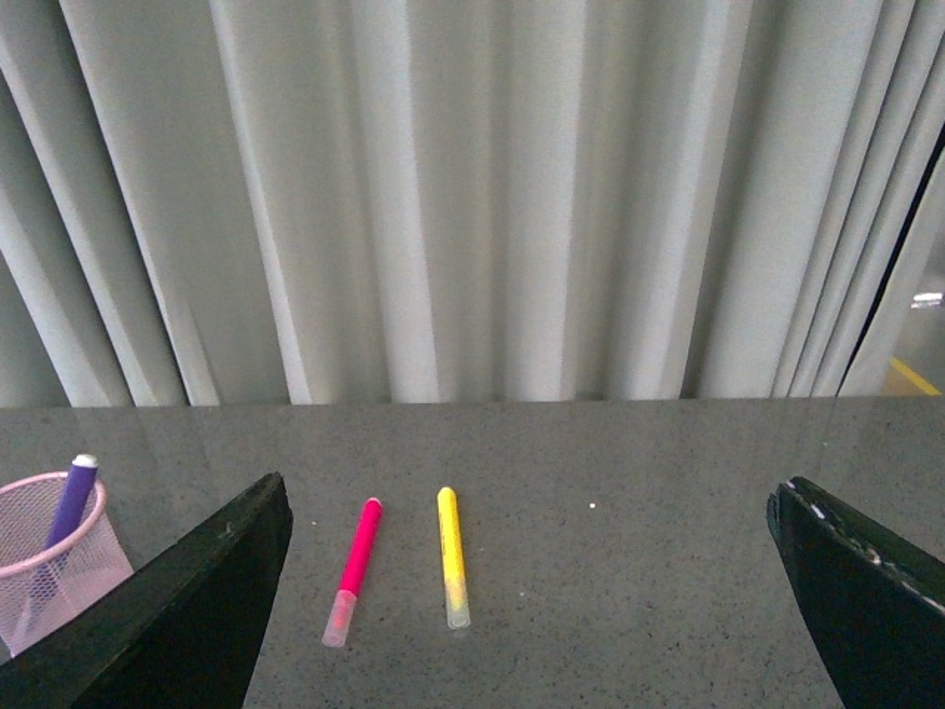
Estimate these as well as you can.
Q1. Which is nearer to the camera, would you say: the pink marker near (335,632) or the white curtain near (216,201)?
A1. pink marker

